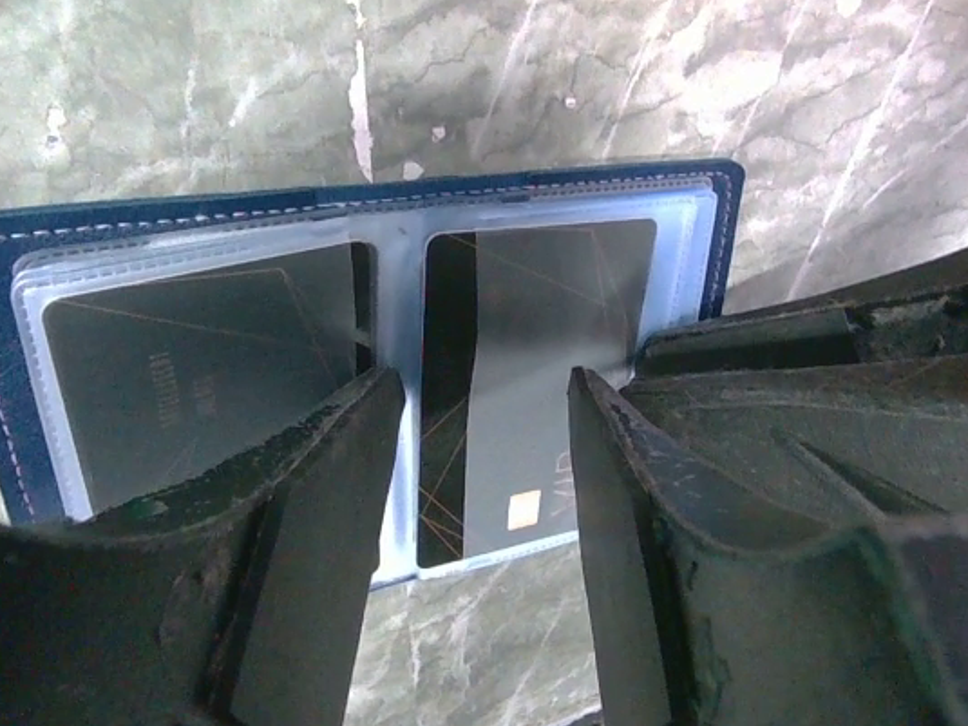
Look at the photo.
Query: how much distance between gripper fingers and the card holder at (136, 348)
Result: 0.072 meters
